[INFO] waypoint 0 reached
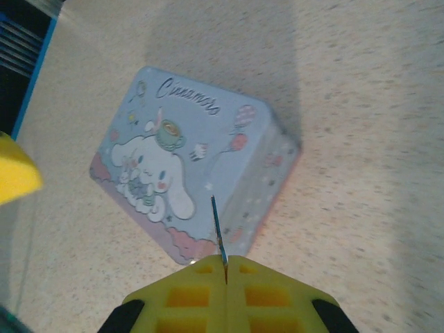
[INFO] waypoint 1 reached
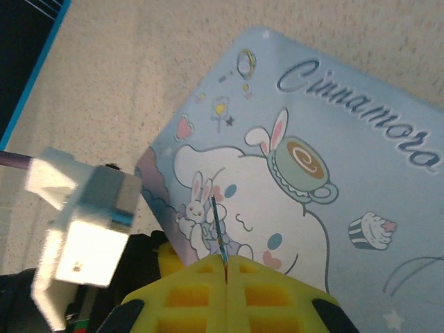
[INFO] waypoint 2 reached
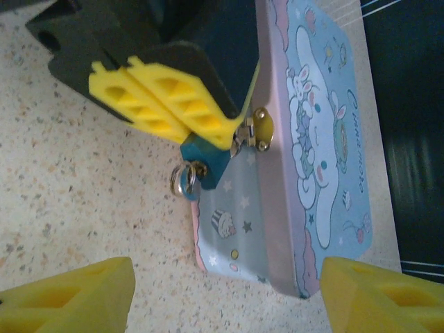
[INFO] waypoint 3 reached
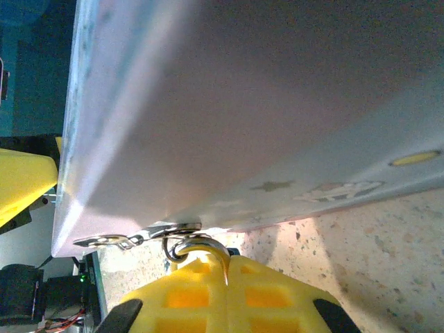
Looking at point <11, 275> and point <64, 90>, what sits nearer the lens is point <11, 275>.
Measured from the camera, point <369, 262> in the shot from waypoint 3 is 75 millimetres away.
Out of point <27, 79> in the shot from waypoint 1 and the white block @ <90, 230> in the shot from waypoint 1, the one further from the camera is point <27, 79> in the shot from waypoint 1.
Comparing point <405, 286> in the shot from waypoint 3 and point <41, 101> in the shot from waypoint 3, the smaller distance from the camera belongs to point <405, 286> in the shot from waypoint 3.
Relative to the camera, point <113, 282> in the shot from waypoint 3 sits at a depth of 342 millimetres.
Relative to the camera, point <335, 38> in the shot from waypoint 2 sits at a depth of 198 millimetres.
